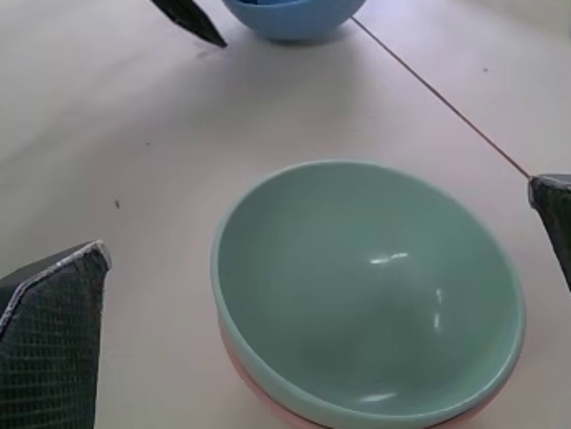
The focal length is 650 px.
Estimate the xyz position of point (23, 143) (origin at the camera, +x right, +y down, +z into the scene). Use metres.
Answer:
(-0.170, -0.046, 0.412)

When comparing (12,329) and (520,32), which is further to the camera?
(520,32)

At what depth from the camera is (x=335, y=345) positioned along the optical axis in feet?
1.004

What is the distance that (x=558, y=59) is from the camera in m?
0.470

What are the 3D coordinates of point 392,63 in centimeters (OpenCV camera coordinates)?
(7.8, -11.0, 46.9)

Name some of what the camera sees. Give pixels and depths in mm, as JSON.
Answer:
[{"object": "pink bowl", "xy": [317, 428], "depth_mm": 236}]

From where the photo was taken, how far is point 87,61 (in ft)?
1.519

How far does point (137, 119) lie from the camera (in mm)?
426

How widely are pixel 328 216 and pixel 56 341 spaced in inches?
9.74

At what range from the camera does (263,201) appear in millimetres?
305

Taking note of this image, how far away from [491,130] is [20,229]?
0.299m

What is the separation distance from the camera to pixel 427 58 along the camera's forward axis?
0.473m

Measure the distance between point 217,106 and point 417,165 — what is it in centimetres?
13.9

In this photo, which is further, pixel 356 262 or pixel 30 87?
pixel 30 87

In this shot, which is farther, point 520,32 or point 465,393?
point 520,32

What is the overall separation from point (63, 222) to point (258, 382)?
0.183 metres

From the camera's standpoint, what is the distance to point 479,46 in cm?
48.0

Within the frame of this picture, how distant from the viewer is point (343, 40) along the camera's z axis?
1.604ft
